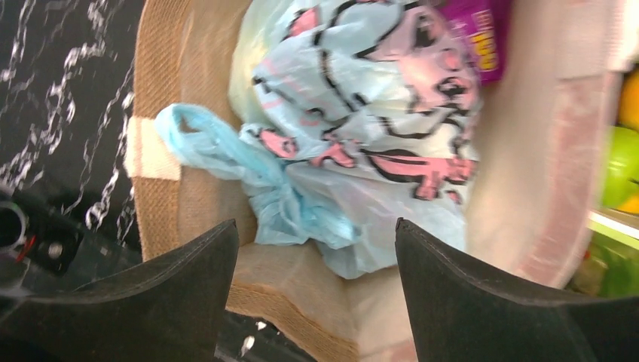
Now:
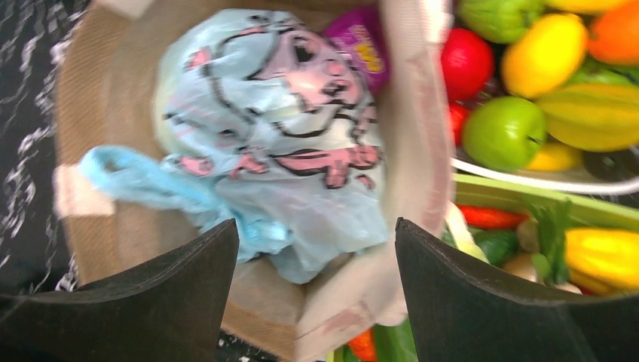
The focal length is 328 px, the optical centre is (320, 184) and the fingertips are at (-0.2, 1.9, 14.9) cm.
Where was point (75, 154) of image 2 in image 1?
[149, 106]
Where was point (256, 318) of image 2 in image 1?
[319, 327]
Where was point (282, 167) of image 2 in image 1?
[374, 167]
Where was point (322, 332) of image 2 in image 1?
[389, 359]
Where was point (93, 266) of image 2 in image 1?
[154, 236]
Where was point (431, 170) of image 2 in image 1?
[549, 212]
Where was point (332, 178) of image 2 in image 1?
[424, 189]
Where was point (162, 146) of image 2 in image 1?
[234, 107]
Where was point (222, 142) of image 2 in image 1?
[306, 119]
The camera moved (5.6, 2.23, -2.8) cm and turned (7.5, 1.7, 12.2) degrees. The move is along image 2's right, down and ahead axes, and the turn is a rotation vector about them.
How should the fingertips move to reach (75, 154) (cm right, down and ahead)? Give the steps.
Same point in image 1: (149, 106)
Lens distortion: small
Without the rotation = (149, 106) rotated by (-7.5, -1.7, -12.2) degrees = (131, 188)
Parallax in x = 131 - 75 = 56 px
Pixels from centre = 131 - 320 = -189 px
Depth = (focal length × move right - pixels from centre × move ahead) / parallax = (328 × 5.6 - (-189) × (-2.8)) / 56 = (1836.8 - 529.2) / 56 = 1307.6 / 56 = 23.3 cm
Right of the camera ≈ -17.6 cm
Down from the camera ≈ -2.2 cm
Offset = (right, down, depth) - fingertips = (-17.6, -2.2, 23.3) - (-0.2, 1.9, 14.9) = (-17.4, -4.1, 8.4) cm
Between the fingers? no
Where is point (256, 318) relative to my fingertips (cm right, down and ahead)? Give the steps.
Same point in image 1: (319, 327)
Lens distortion: small
Without the rotation = (319, 327) rotated by (-7.5, -1.7, -12.2) degrees = (346, 379)
Parallax in x = 346 - 256 = 90 px
Pixels from centre = 346 - 320 = 26 px
Depth = (focal length × move right - pixels from centre × move ahead) / parallax = (328 × 5.6 - 26 × (-2.8)) / 90 = (1836.8 - (-72.8)) / 90 = 1909.6 / 90 = 21.2 cm
Right of the camera = (x - centre x) × depth / focal length = (256 - 320) × 21.2 / 328 = -4.1 cm
Down from the camera = (y - centre y) × depth / focal length = (318 - 184) × 21.2 / 328 = 8.7 cm
Offset = (right, down, depth) - fingertips = (-4.1, 8.7, 21.2) - (-0.2, 1.9, 14.9) = (-3.9, 6.8, 6.3) cm
Between the fingers? no
